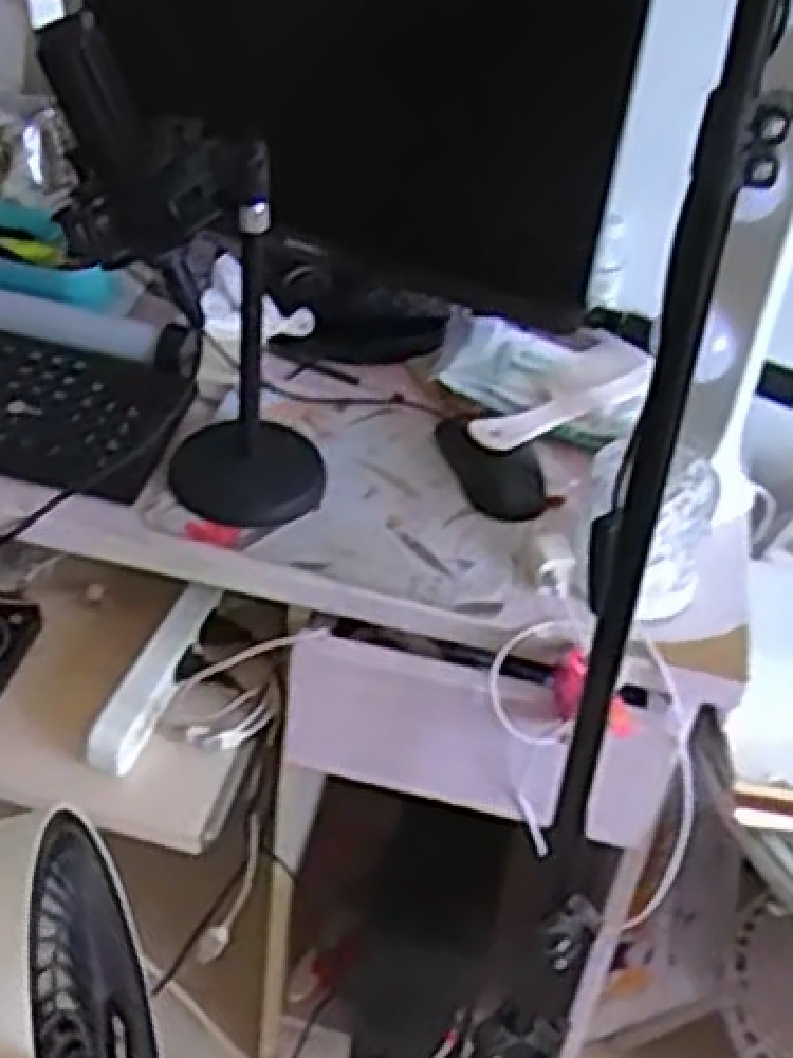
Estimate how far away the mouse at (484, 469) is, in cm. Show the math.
Edges: (462, 414), (522, 522)
Physical span ≈ 9.2 cm
Apparent span = √((522 - 462)² + (522 - 414)²) = 124 px
Focal length ≈ 1260 px
Distance = focal length × physical span / apparent span = 1260 × 9.2 / 124 = 93.5 cm
